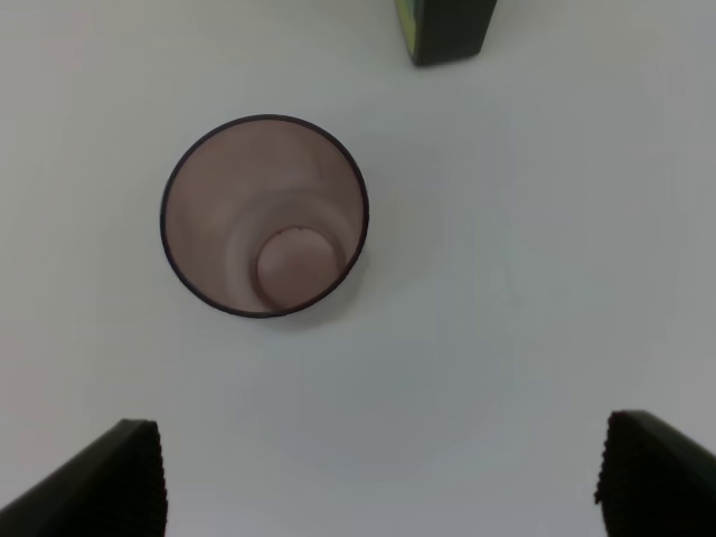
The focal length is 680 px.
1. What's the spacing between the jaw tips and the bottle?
22.3 centimetres, roughly.
